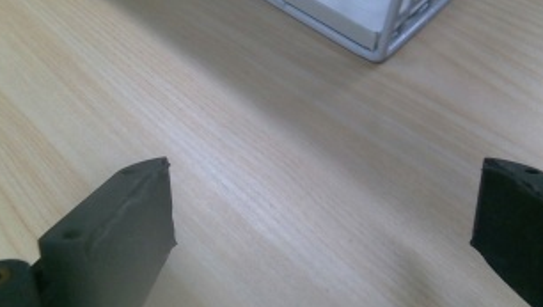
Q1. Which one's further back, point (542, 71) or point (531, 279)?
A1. point (542, 71)

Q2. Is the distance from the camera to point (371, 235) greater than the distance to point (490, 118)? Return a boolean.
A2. false

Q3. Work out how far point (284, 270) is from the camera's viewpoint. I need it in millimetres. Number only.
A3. 123

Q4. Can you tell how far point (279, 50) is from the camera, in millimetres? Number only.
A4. 175

